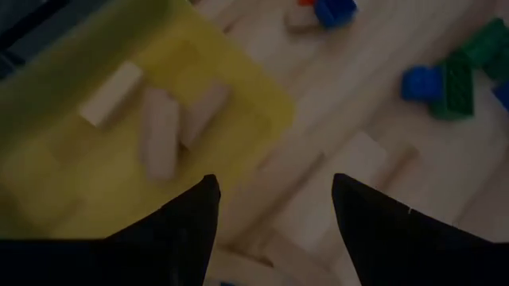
Would a person carrying the small blue block at pixel 423,79 over to the plain tan wooden block at pixel 160,132 have to move it toward the right or the left side of the photo?
Answer:
left
Quick one: the plain tan wooden block at pixel 160,132 narrower than 0.9 inches? (yes/no)
Answer:
no
vertically in the picture, does the plain tan wooden block at pixel 160,132 go down or up to reach the small blue block at pixel 423,79?
Answer:
up
